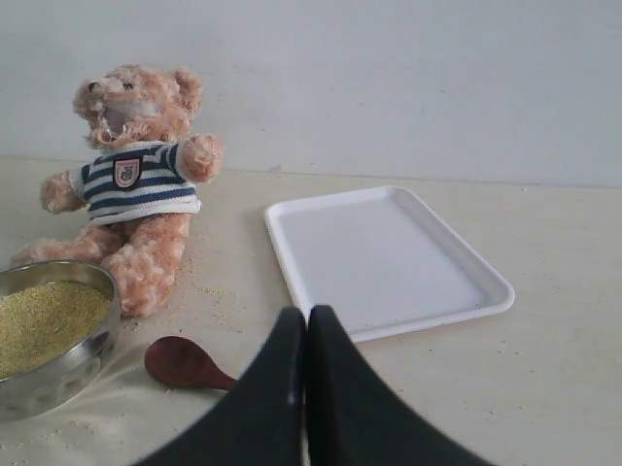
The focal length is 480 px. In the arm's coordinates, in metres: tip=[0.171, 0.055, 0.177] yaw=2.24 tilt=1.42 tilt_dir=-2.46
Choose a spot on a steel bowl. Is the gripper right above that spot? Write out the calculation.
Steel bowl: pixel (33, 392)
Where the gripper would land: below the picture
Error right in the picture ≈ -0.185 m
Error up in the picture ≈ 0.126 m
Picture right, in the arm's axes = (cos(yaw), sin(yaw)) = (cos(2.24), sin(2.24)) = (-0.620, 0.784)
Picture up, in the arm's axes = (-sin(yaw), cos(yaw)) = (-0.784, -0.620)
Move = error right × picture right + error up × picture up = -0.185 × (-0.620, 0.784) + 0.126 × (-0.784, -0.620) = (0.016, -0.223) m
New position = tip + move = (0.171, 0.055) + (0.016, -0.223) = (0.187, -0.168) m
Distance to move = √(0.016² + (-0.223)²) = 0.224 m
Lined up (within 0.02 m)? 0.224 ≥ 0.02, so no
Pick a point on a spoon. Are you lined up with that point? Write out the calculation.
Spoon: pixel (178, 363)
Where the gripper would land: below the picture
Error right in the picture ≈ -0.111 m
Error up in the picture ≈ 0.180 m
Picture right, in the arm's axes = (cos(yaw), sin(yaw)) = (cos(2.24), sin(2.24)) = (-0.620, 0.784)
Picture up, in the arm's axes = (-sin(yaw), cos(yaw)) = (-0.784, -0.620)
Move = error right × picture right + error up × picture up = -0.111 × (-0.620, 0.784) + 0.180 × (-0.784, -0.620) = (-0.072, -0.199) m
New position = tip + move = (0.171, 0.055) + (-0.072, -0.199) = (0.099, -0.144) m
Distance to move = √((-0.072)² + (-0.199)²) = 0.212 m
Lined up (within 0.02 m)? 0.212 ≥ 0.02, so no
